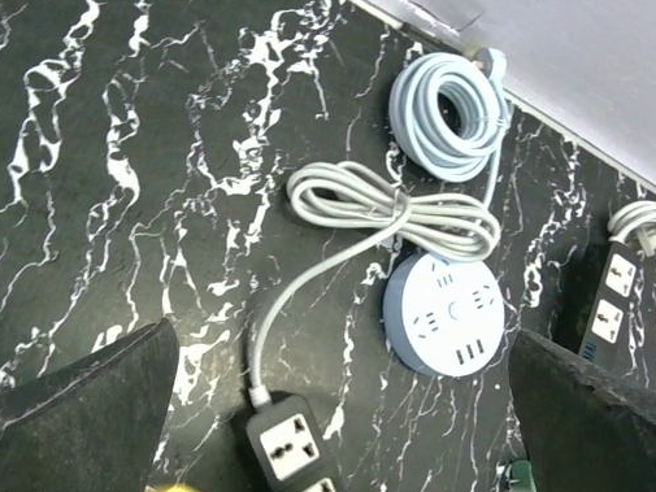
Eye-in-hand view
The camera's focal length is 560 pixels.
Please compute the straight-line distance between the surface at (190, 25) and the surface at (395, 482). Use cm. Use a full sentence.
The surface at (395, 482) lies at a distance from the surface at (190, 25) of about 39.2cm.
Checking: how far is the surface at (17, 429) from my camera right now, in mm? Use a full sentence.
Seen from the camera, the surface at (17, 429) lies at a depth of 79mm.
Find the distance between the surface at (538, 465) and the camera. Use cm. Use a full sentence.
Relative to the camera, the surface at (538, 465) sits at a depth of 12.2cm.
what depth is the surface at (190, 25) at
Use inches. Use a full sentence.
The camera is separated from the surface at (190, 25) by 17.1in.
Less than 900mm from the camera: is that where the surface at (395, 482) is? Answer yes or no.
Yes
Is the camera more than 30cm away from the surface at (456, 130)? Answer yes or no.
Yes
